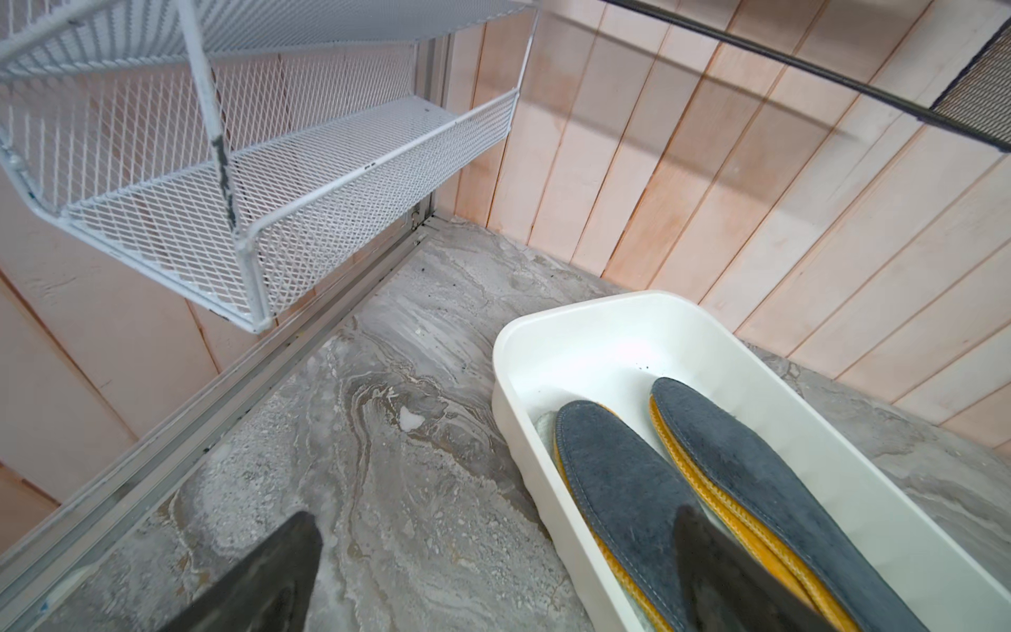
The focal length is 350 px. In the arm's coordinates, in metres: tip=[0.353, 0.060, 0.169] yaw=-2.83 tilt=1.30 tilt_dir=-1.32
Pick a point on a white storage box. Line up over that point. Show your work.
White storage box: at (595, 349)
Spot straight below the gripper: (435, 630)
Error right in the image ≈ 0.124 m
Error up in the image ≈ 0.196 m
Image right, in the arm's axes = (cos(yaw), sin(yaw)) = (cos(-2.83), sin(-2.83)) = (-0.952, -0.307)
Image up, in the arm's axes = (-sin(yaw), cos(yaw)) = (0.307, -0.952)
Move = error right * image right + error up * image up = 0.124 * (-0.952, -0.307) + 0.196 * (0.307, -0.952) = (-0.058, -0.225) m
Target = tip + move = (0.353, 0.060) + (-0.058, -0.225) = (0.295, -0.165) m
Distance to move = sqrt((-0.058)^2 + (-0.225)^2) = 0.232 m
Lined up before moving (within 0.02 m)? 0.232 >= 0.02, so no
